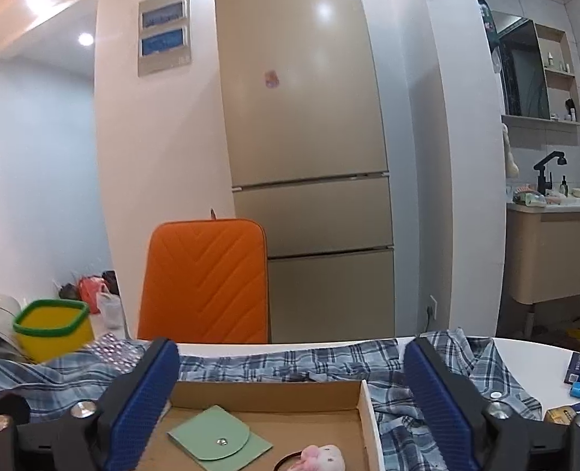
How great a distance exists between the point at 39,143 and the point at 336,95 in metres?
2.756

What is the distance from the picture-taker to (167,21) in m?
1.479

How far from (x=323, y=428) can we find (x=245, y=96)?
1.010 meters

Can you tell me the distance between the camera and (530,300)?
114.3cm

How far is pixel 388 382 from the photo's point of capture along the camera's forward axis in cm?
36.7

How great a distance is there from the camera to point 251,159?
1085mm

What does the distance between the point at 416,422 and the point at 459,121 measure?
1.092 m

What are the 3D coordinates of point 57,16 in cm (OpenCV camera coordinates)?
(-165.6, -159.8, 156.8)

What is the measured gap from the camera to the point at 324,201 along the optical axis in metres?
1.085

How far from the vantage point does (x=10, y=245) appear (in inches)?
80.35

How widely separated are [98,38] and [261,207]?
1596mm

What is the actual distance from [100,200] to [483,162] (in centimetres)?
343.3

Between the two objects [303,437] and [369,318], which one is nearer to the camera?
[303,437]

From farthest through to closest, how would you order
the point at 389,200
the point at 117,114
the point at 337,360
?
the point at 117,114 → the point at 389,200 → the point at 337,360

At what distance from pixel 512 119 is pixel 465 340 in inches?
61.52

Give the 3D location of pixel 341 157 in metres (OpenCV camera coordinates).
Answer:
(0.165, -0.253, 1.053)

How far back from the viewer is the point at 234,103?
3.458 feet

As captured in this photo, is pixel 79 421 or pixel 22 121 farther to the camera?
pixel 22 121

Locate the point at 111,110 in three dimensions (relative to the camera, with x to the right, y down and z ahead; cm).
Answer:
(-100.2, -71.6, 160.5)

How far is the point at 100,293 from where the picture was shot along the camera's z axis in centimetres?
245.8

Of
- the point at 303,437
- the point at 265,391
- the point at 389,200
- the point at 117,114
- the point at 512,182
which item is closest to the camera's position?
the point at 303,437

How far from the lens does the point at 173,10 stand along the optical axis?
146.2 cm
